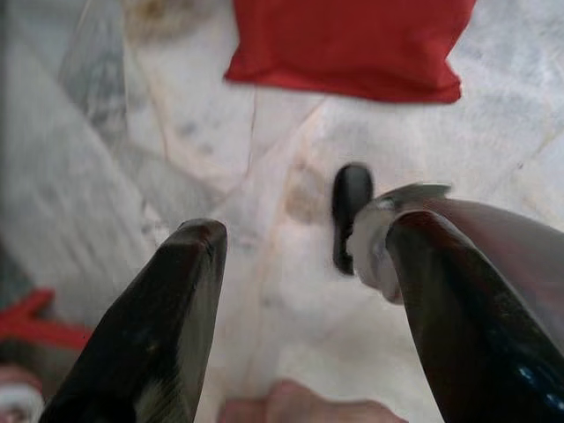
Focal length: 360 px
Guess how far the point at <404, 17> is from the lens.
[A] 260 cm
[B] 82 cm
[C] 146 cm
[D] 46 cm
D
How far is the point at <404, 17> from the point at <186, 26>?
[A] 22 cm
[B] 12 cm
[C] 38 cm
C
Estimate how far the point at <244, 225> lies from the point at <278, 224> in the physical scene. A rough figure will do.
6 cm
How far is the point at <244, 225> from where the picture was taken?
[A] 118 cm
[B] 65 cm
B
